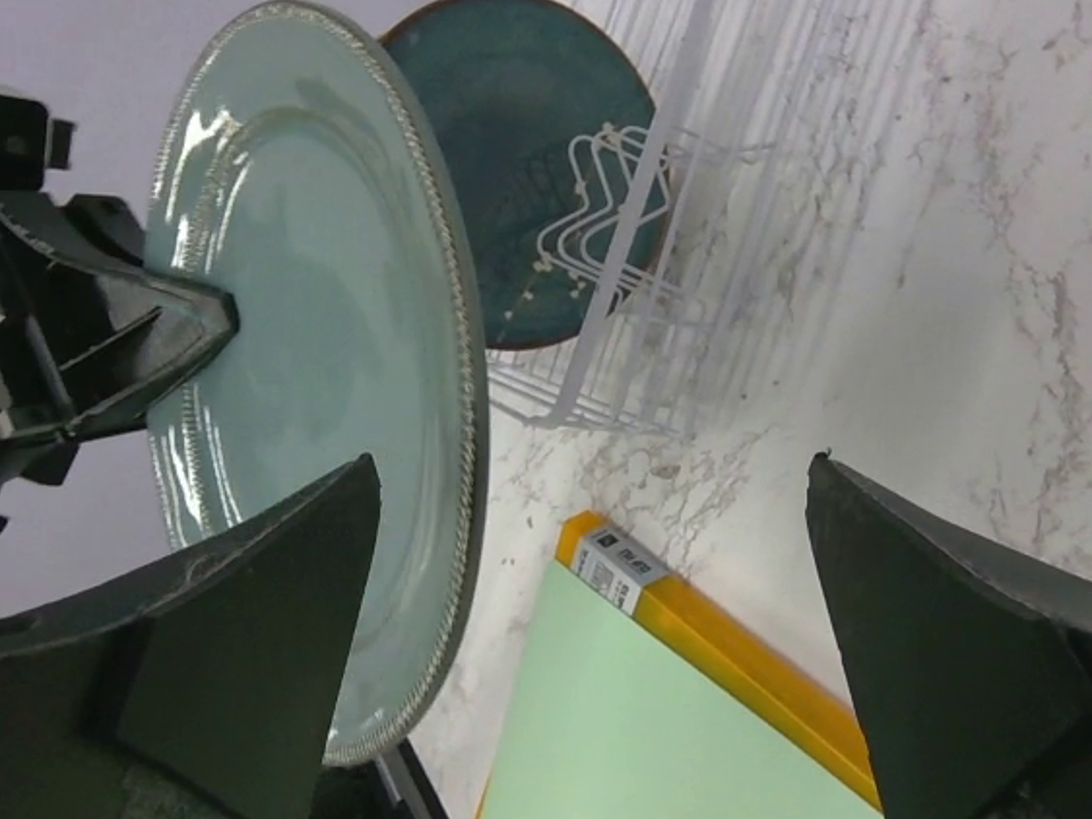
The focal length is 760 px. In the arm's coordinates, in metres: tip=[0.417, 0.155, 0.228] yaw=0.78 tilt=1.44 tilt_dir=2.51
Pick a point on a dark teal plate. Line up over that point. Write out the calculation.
Dark teal plate: pixel (518, 138)
Going straight down, the gripper lands at: (1053, 610)
Error right in the image ≈ -0.191 m
Error up in the image ≈ 0.304 m
Image right, in the arm's axes = (cos(yaw), sin(yaw)) = (cos(0.78), sin(0.78)) = (0.711, 0.703)
Image up, in the arm's axes = (-sin(yaw), cos(yaw)) = (-0.703, 0.711)
Move = error right × image right + error up × image up = -0.191 × (0.711, 0.703) + 0.304 × (-0.703, 0.711) = (-0.350, 0.082) m
Target = tip + move = (0.417, 0.155) + (-0.350, 0.082) = (0.067, 0.237) m
Length of the move = √((-0.350)² + 0.082²) = 0.359 m
Lined up before moving (within 0.02 m)? 0.359 ≥ 0.02, so no
